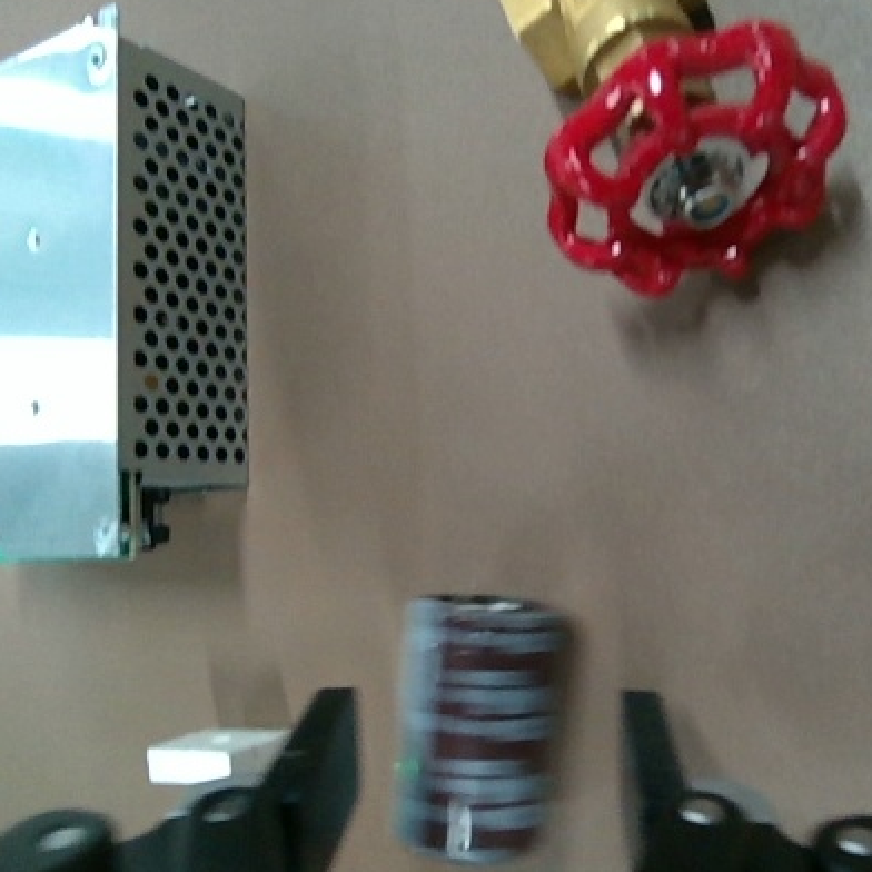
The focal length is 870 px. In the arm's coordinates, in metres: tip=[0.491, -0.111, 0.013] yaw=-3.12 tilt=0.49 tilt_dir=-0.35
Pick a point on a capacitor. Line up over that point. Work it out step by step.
Capacitor: pixel (481, 724)
Where the gripper would land: (484, 764)
Offset right in the picture: about -0.001 m
Offset up in the picture: about 0.007 m
Picture right, in the arm's axes = (cos(yaw), sin(yaw)) = (cos(-3.12), sin(-3.12)) = (-1.000, -0.022)
Picture up, in the arm's axes = (-sin(yaw), cos(yaw)) = (0.022, -1.000)
Move = offset right * picture right + offset up * picture up = -0.001 * (-1.000, -0.022) + 0.007 * (0.022, -1.000) = (0.001, -0.007) m
Goal = tip + move = (0.491, -0.111) + (0.001, -0.007) = (0.492, -0.118) m
Length of the move = sqrt(0.001^2 + (-0.007)^2) = 0.007 m
Lined up already (within 0.02 m)? 0.007 < 0.02, so yes
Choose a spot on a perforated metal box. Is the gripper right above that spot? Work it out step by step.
Perforated metal box: pixel (65, 296)
Where the gripper would land: (484, 764)
Offset right in the picture: about -0.103 m
Offset up in the picture: about 0.101 m
Picture right, in the arm's axes = (cos(yaw), sin(yaw)) = (cos(-3.12), sin(-3.12)) = (-1.000, -0.022)
Picture up, in the arm's axes = (-sin(yaw), cos(yaw)) = (0.022, -1.000)
Move = offset right * picture right + offset up * picture up = -0.103 * (-1.000, -0.022) + 0.101 * (0.022, -1.000) = (0.105, -0.099) m
Goal = tip + move = (0.491, -0.111) + (0.105, -0.099) = (0.596, -0.210) m
Length of the move = sqrt(0.105^2 + (-0.099)^2) = 0.144 m
Lined up (within 0.02 m)? 0.144 >= 0.02, so no
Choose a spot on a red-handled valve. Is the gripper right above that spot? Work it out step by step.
Red-handled valve: pixel (690, 147)
Where the gripper would land: (484, 764)
Offset right in the picture: about 0.051 m
Offset up in the picture: about 0.101 m
Picture right, in the arm's axes = (cos(yaw), sin(yaw)) = (cos(-3.12), sin(-3.12)) = (-1.000, -0.022)
Picture up, in the arm's axes = (-sin(yaw), cos(yaw)) = (0.022, -1.000)
Move = offset right * picture right + offset up * picture up = 0.051 * (-1.000, -0.022) + 0.101 * (0.022, -1.000) = (-0.049, -0.102) m
Goal = tip + move = (0.491, -0.111) + (-0.049, -0.102) = (0.442, -0.213) m
Length of the move = sqrt((-0.049)^2 + (-0.102)^2) = 0.113 m
Lined up (within 0.02 m)? 0.113 >= 0.02, so no
